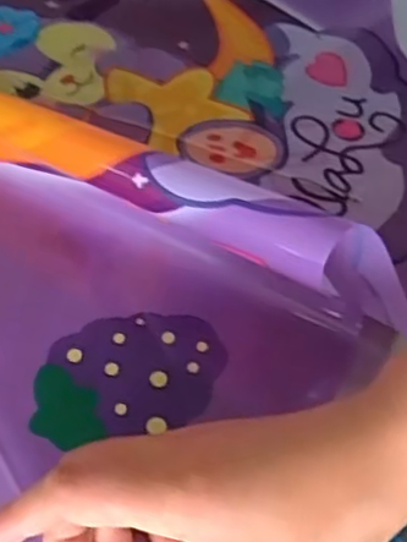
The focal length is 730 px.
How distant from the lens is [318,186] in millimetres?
440

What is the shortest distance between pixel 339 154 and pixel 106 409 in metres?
0.219

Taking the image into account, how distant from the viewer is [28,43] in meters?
0.505

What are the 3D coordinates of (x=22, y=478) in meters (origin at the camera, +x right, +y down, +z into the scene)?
(-0.077, 0.087, 0.323)

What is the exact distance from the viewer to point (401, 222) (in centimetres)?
42.3

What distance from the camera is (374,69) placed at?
0.513 meters

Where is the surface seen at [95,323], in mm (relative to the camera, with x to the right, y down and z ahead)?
(-54, 25, 373)

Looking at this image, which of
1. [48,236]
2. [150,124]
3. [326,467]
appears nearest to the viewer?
[326,467]

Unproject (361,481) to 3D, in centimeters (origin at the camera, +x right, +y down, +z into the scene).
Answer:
(5.3, 6.9, 25.2)

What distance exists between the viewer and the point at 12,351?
36.0 cm

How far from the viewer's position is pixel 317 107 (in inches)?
19.12

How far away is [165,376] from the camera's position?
0.359 m

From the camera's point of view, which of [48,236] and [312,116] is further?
[312,116]

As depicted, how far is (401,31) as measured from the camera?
1.801ft

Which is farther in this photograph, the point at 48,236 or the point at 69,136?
the point at 48,236

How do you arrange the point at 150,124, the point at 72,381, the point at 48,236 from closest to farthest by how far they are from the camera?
the point at 72,381
the point at 48,236
the point at 150,124

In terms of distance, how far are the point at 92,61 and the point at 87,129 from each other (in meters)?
0.148

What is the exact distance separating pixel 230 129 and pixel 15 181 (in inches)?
5.51

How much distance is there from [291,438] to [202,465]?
0.033 metres

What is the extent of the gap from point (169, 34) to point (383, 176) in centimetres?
19.3

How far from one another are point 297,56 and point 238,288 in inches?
8.43

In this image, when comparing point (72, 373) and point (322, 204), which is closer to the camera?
point (72, 373)

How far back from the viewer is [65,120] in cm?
36.5
